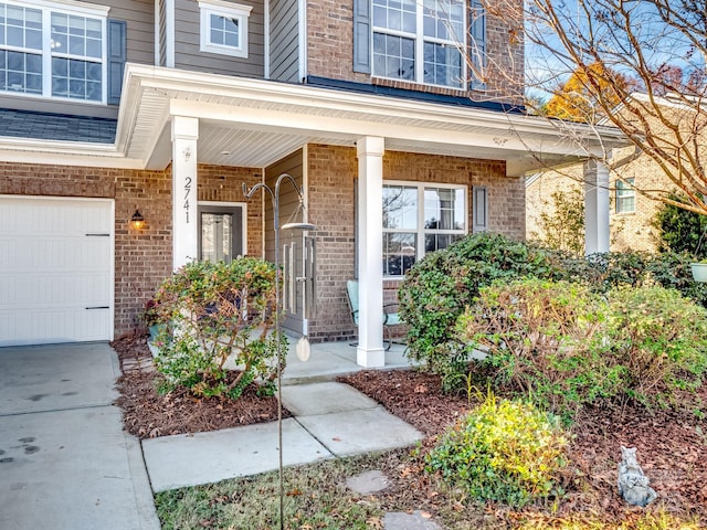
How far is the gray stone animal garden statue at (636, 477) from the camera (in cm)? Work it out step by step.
Edges: (621, 446), (647, 505)
Real size ≈ 34.7 cm
Size in the image = √((647 − 621)² + (505 − 446)²) = 64 px
Focal length ≈ 540 px
Depth = focal length × real size / size in the image = 540 × 34.7 / 64 = 292.8 cm
